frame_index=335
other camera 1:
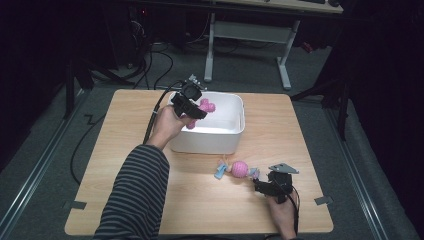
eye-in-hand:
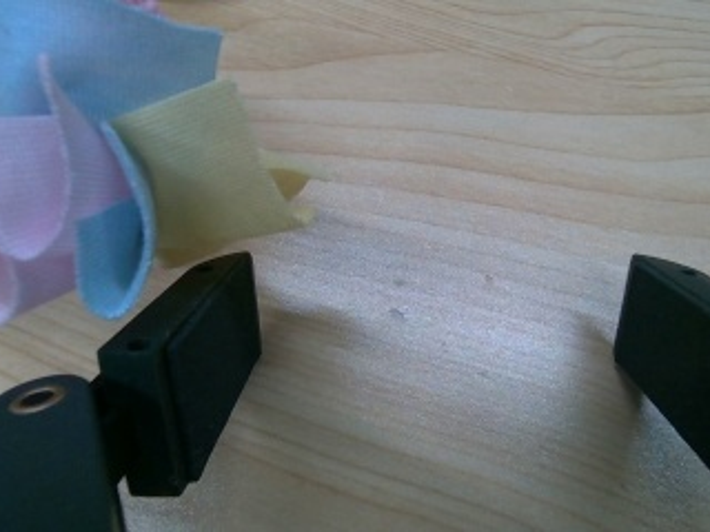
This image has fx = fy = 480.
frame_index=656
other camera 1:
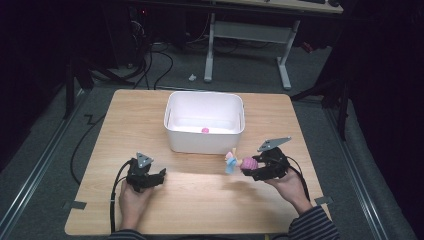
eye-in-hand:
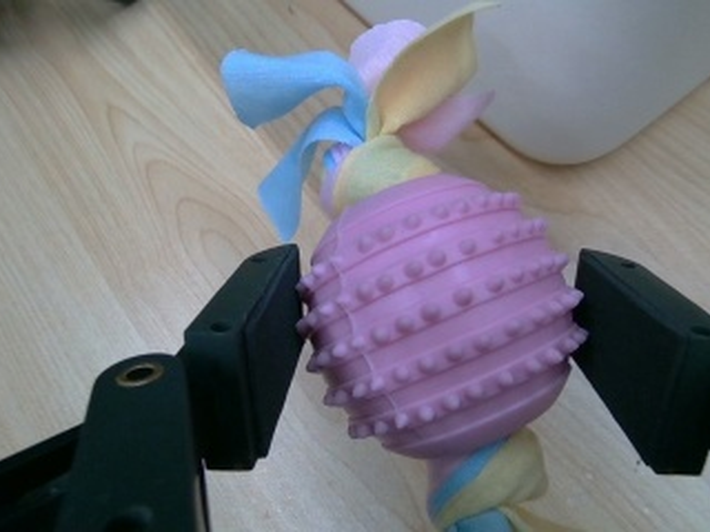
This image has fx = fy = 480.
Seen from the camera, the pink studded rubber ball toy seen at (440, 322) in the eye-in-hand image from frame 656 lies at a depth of 78 mm.
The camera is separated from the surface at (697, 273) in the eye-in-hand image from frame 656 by 176 mm.
